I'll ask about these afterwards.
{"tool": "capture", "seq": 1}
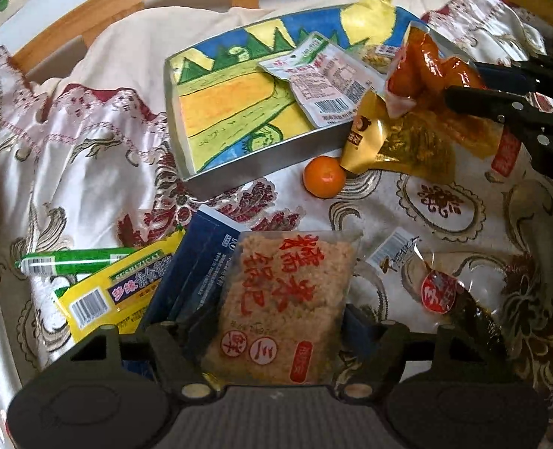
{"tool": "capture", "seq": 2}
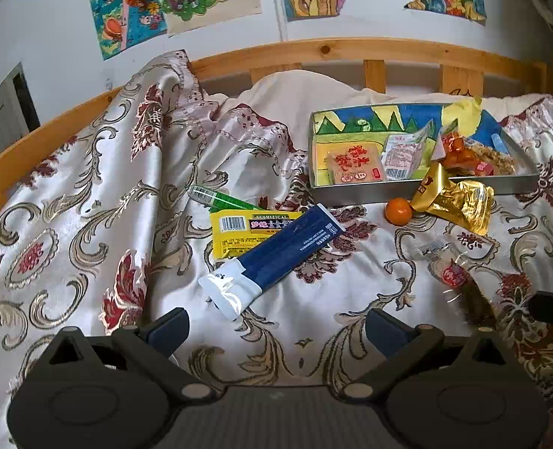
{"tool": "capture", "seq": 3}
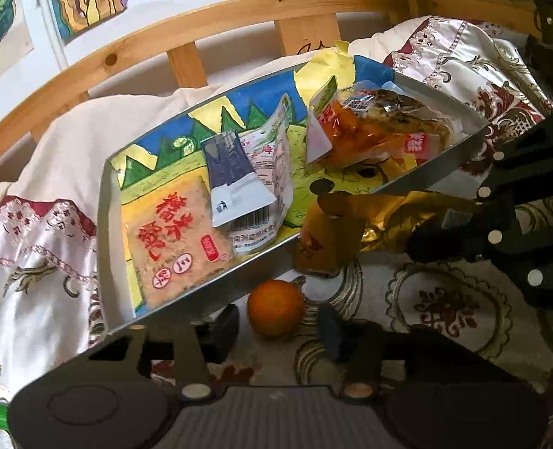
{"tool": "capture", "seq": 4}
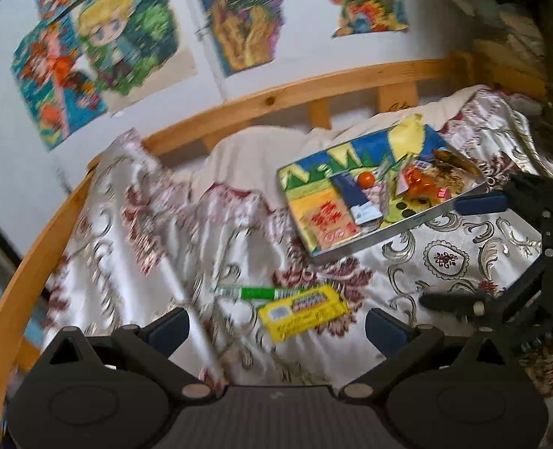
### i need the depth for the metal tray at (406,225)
40.7 cm

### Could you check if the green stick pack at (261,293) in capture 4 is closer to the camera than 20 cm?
No

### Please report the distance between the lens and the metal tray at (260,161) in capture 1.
22.0 cm

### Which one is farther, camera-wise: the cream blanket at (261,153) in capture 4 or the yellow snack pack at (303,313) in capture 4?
The cream blanket

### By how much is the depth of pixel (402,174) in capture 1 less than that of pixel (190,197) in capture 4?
31.8 cm

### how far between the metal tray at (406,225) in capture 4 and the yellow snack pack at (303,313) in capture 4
21.8 cm

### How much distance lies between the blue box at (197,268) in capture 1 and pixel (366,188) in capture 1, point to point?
14.6 cm

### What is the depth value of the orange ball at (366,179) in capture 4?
48.7 cm

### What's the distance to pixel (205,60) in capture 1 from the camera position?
33.5 cm

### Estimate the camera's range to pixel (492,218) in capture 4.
34.0 cm

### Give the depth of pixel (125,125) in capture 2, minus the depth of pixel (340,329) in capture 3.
27.1 cm

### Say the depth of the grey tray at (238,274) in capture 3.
15.5 cm

